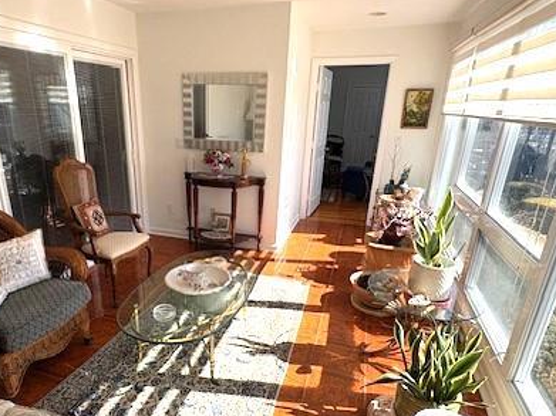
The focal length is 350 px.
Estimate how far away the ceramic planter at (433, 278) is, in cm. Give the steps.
Edge pixels: (408, 274), (454, 282)
True span ≈ 27.6 cm
Span in the image = sqrt((454 - 408)^2 + (282 - 274)^2) = 47 px
Depth = focal length * true span / span in the image = 350 * 27.6 / 47 = 205.5 cm
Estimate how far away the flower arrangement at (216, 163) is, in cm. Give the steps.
Edge pixels: (203, 162), (232, 162)
True span ≈ 29.9 cm
Span in the image = 232 - 203 = 29 px
Depth = focal length * true span / span in the image = 350 * 29.9 / 29 = 360.9 cm
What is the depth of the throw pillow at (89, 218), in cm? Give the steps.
Edge pixels: (85, 202), (96, 235)
True span ≈ 28.6 cm
Span in the image = sqrt((96 - 85)^2 + (235 - 202)^2) = 35 px
Depth = focal length * true span / span in the image = 350 * 28.6 / 35 = 286.0 cm
